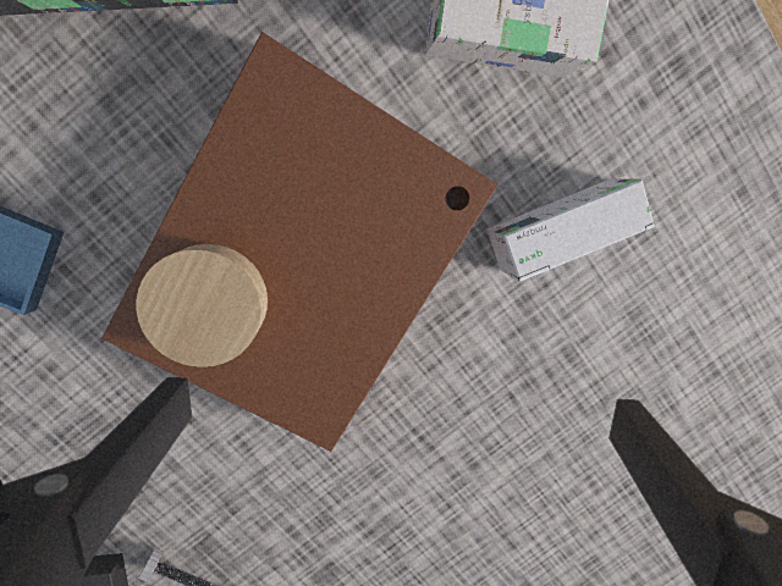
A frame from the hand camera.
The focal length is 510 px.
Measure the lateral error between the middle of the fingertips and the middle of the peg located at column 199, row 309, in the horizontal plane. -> 7 cm
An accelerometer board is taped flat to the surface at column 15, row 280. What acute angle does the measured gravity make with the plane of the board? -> 90 degrees
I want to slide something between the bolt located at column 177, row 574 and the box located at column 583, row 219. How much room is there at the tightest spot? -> 22 cm
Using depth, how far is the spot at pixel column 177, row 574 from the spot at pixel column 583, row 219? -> 26 cm
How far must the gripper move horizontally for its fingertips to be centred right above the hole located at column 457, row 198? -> 6 cm
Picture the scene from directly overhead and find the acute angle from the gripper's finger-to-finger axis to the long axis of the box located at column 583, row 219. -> 24 degrees
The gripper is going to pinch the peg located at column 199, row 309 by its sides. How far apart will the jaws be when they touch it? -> 5 cm
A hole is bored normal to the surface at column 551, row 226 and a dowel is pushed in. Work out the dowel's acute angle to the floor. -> 89 degrees
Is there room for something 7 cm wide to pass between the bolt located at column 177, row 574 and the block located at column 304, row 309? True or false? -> True
